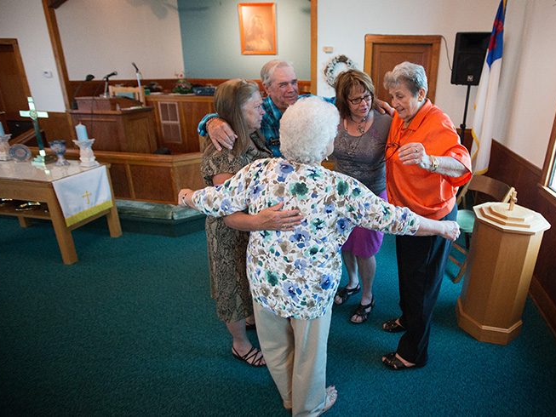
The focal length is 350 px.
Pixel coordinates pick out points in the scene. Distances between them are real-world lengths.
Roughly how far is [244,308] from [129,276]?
1545 mm

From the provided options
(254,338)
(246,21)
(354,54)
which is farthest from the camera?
(246,21)

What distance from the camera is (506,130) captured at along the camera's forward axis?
3.71m

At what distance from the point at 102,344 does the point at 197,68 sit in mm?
8123

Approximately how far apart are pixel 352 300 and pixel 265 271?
144 cm

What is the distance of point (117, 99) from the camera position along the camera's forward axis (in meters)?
4.75

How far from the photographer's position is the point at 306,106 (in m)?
1.16

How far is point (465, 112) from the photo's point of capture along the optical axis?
4522 mm

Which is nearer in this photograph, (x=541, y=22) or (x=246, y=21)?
(x=541, y=22)

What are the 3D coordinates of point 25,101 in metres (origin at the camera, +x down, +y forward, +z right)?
(-2.14, 7.04, -5.08)

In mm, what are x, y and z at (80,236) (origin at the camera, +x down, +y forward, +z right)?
(301, 3804, -2144)

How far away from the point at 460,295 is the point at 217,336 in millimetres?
1763

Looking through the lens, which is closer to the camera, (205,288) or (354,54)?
(205,288)

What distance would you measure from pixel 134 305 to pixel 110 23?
6.97 metres

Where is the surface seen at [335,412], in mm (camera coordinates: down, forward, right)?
(1016, 1734, 284)

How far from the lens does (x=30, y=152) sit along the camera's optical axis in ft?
12.2

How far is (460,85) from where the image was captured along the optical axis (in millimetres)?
4880

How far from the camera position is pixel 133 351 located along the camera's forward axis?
7.14 ft

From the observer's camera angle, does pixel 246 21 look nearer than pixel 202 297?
No

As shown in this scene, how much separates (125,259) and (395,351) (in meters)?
2.48

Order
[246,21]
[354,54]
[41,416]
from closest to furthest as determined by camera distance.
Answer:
[41,416] < [354,54] < [246,21]

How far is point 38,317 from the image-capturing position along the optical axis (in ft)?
8.32

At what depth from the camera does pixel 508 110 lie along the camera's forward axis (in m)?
3.65
